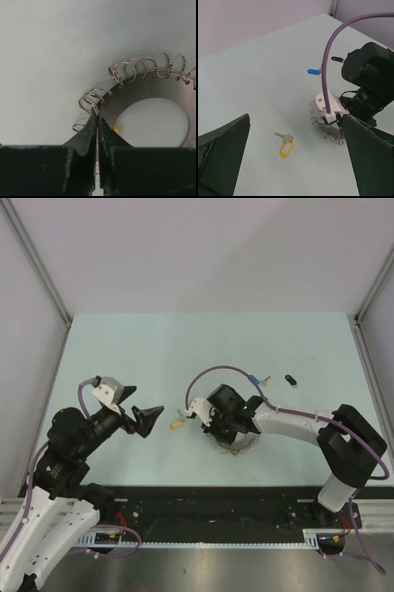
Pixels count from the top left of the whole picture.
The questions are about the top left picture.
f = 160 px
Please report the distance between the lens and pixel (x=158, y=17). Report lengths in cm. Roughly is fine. Approx. 14 cm.
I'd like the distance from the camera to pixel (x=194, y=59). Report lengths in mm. Approx. 151 mm.
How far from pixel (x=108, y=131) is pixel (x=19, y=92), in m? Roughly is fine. Approx. 0.12 m.
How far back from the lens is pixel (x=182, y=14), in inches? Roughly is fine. Approx. 5 in.
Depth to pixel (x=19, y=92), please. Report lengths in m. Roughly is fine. Approx. 0.17 m.
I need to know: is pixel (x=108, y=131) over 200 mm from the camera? No.
